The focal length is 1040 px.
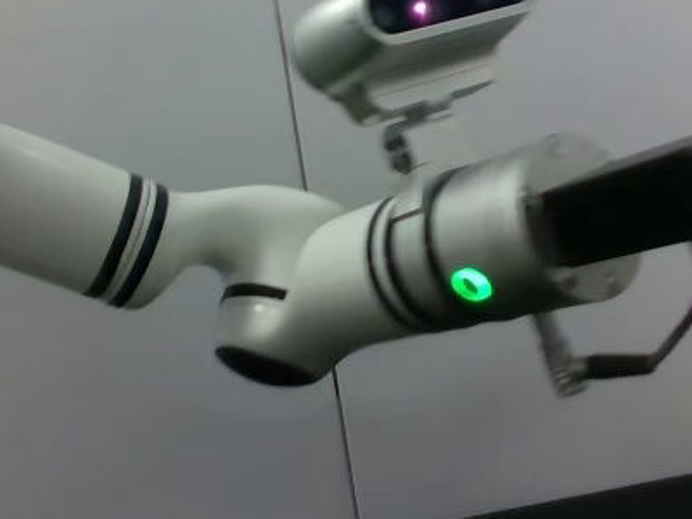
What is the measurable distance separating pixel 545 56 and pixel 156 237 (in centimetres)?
43.0

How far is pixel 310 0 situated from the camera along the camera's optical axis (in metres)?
0.747

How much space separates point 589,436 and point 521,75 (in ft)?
0.899

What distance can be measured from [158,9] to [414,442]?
0.362 m

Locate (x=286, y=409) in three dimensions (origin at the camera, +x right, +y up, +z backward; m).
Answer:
(-0.043, -0.107, -0.758)

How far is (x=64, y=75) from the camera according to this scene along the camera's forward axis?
0.721 meters

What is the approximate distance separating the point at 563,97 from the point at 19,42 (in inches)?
15.50

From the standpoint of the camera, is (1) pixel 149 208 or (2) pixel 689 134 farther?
(2) pixel 689 134

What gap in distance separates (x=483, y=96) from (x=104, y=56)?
0.903ft

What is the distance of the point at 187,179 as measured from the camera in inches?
29.06

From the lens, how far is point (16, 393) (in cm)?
72.8

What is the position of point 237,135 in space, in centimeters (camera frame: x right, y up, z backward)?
(-7.7, 8.8, -74.2)

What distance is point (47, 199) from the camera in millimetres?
419

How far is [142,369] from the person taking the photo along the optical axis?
0.741 metres

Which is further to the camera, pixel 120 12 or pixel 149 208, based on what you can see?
pixel 120 12

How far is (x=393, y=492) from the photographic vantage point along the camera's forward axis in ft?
2.538

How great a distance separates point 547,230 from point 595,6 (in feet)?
1.551

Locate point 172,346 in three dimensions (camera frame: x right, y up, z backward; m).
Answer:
(-0.123, -0.062, -0.743)

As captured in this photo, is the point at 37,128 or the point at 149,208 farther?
the point at 37,128

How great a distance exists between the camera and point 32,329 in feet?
2.385

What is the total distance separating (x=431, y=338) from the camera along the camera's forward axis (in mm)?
772
